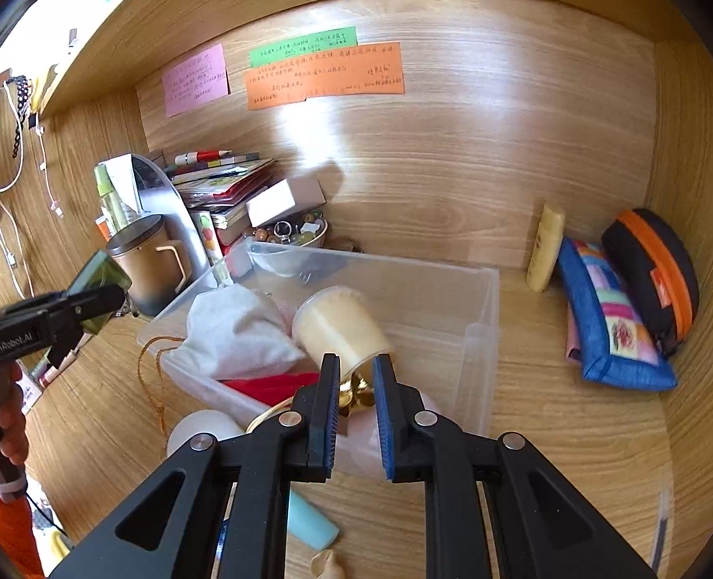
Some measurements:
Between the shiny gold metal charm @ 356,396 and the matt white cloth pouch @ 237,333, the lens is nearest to the shiny gold metal charm.
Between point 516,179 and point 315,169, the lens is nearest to point 516,179.
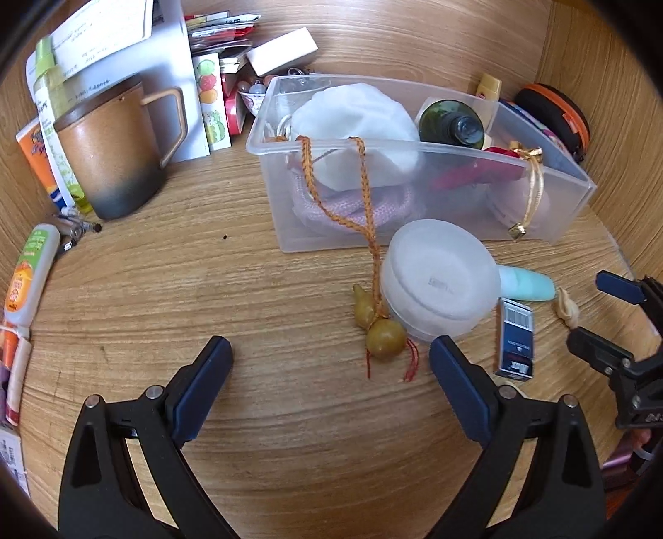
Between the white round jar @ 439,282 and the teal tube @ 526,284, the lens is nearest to the white round jar.
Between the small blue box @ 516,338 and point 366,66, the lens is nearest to the small blue box @ 516,338.
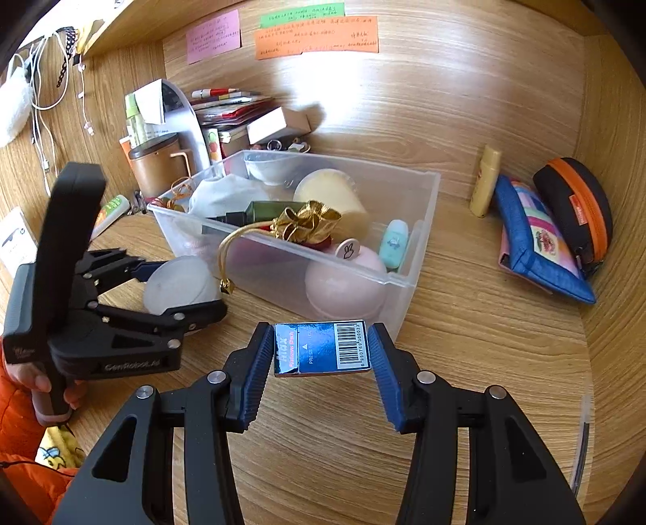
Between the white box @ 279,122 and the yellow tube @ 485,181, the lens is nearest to the yellow tube.
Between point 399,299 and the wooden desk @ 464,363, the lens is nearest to point 399,299.
